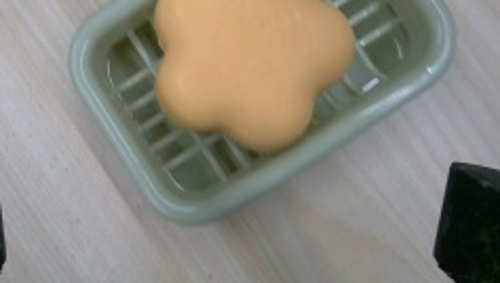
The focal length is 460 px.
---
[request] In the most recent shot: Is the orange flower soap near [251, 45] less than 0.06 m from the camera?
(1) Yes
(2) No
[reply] (2) No
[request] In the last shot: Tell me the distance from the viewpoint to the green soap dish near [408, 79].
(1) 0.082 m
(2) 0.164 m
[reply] (2) 0.164 m
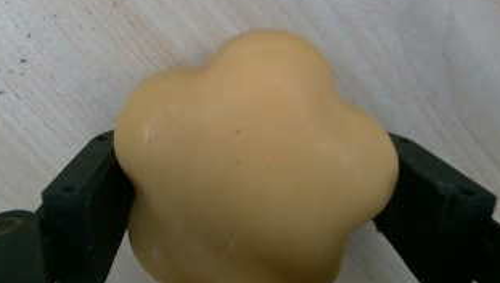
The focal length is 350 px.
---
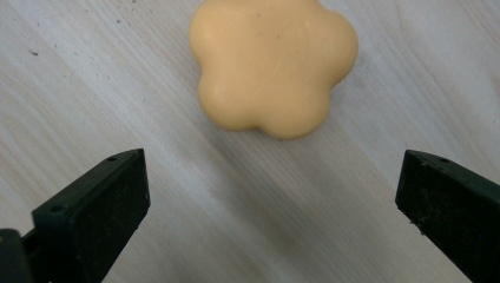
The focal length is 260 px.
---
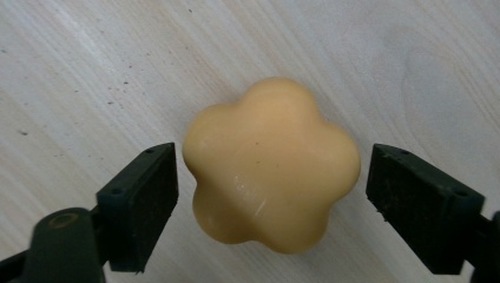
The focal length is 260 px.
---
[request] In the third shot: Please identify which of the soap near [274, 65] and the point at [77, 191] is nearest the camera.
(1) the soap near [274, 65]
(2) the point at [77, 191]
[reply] (2) the point at [77, 191]
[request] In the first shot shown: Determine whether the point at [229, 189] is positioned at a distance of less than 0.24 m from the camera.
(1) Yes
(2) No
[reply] (1) Yes
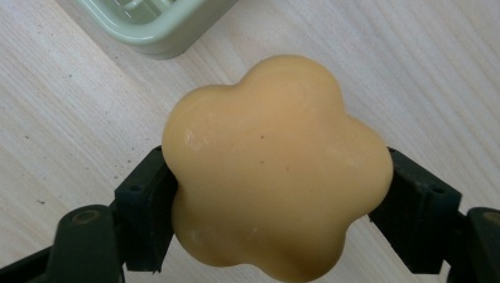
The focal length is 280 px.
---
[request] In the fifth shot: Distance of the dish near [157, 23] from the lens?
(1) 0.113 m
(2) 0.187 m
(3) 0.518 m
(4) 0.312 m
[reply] (1) 0.113 m
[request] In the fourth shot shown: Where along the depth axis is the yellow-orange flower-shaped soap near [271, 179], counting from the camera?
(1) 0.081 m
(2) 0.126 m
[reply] (1) 0.081 m
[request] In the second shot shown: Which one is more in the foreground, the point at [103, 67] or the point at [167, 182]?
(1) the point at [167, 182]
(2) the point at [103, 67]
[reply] (1) the point at [167, 182]
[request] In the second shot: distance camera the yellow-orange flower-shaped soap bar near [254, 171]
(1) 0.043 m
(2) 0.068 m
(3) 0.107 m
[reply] (2) 0.068 m
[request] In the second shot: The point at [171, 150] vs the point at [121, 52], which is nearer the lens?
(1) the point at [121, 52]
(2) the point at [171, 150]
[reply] (2) the point at [171, 150]
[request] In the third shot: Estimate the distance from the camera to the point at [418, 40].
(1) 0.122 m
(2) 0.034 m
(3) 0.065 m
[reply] (1) 0.122 m
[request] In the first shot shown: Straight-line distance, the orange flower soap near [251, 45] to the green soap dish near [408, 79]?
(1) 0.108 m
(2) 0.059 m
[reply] (2) 0.059 m
